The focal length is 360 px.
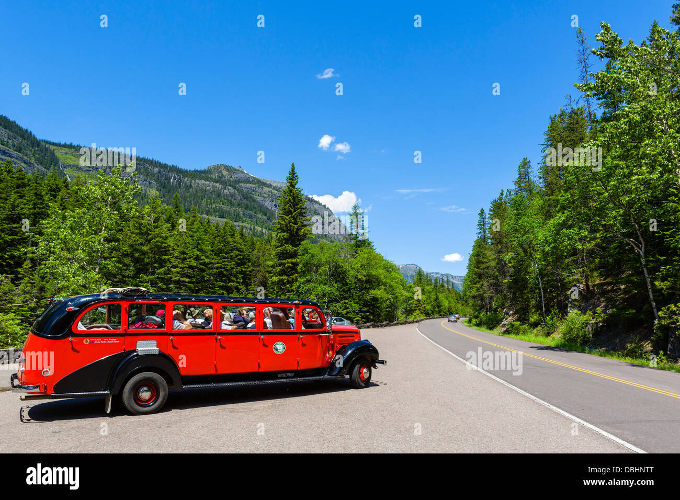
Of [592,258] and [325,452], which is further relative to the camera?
[592,258]

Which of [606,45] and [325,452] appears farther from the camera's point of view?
[606,45]

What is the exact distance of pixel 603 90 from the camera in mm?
20094

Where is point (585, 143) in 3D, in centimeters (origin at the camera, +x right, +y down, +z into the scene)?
(1396, -606, 2023)

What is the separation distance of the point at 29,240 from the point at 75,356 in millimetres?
52954

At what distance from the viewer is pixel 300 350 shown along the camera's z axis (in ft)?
28.9

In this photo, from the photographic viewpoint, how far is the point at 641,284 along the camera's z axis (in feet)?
63.2

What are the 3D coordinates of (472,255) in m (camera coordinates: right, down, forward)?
(29.55, 1.22, 79.19)

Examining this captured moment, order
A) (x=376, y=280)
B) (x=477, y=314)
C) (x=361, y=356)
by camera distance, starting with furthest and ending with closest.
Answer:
(x=477, y=314)
(x=376, y=280)
(x=361, y=356)

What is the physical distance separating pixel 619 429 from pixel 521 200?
3652 cm

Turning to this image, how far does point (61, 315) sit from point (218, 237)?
63.4 meters

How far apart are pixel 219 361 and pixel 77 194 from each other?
214 feet

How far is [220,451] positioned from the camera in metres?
4.80

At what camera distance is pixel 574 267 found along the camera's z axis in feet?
102

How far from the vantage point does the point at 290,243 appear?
4516cm

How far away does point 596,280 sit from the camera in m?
31.0

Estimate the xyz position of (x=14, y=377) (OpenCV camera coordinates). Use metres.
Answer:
(-5.71, 2.25, 6.25)

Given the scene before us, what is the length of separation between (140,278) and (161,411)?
41.9 m

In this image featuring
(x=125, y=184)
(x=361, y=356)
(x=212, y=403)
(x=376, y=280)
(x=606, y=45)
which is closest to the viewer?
(x=212, y=403)

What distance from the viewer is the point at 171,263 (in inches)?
1869

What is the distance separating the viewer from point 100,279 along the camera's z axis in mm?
27156

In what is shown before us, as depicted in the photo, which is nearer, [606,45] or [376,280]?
[606,45]
